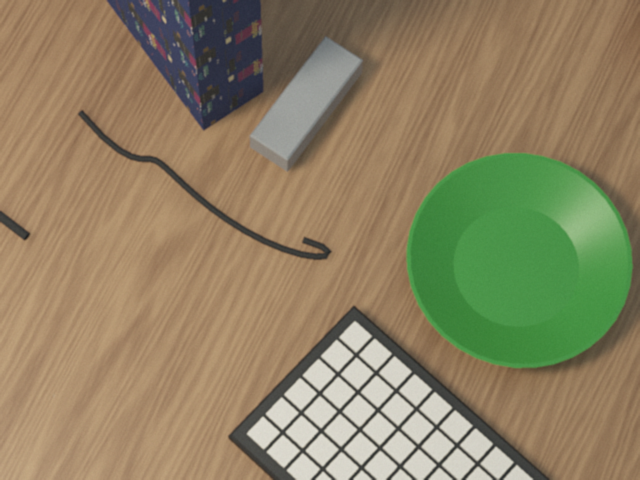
lens-to-point at <568, 226> distance (meters): 1.37
the point at <278, 432> camera range (meters): 1.31
the block at <306, 103> depth (from camera) (meters): 1.38
distance from the block at <306, 103> to the point at <278, 432> (meters): 0.24
the plate at <519, 260> depth (meters): 1.37
the point at <13, 34> depth estimate (meters): 1.42
camera depth of the point at <417, 324> (meters): 1.35
